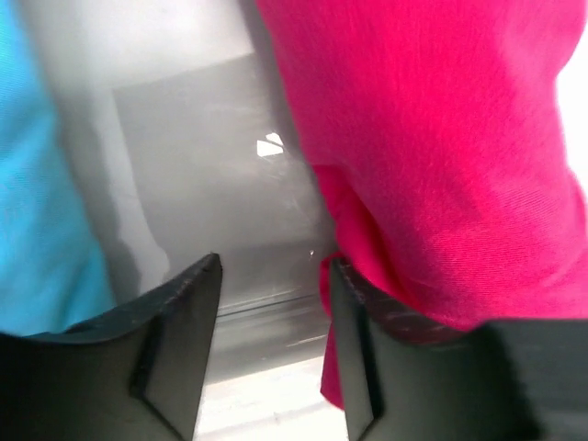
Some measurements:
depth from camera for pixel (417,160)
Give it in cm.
10.2 cm
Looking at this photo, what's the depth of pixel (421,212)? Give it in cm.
10.7 cm
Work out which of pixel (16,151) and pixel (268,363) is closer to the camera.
pixel (16,151)
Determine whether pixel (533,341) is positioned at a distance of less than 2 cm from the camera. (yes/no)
no
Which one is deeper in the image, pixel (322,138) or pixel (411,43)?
pixel (322,138)
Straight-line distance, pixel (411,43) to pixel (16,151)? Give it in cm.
11.7 cm
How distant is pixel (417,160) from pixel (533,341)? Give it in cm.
7.5 cm
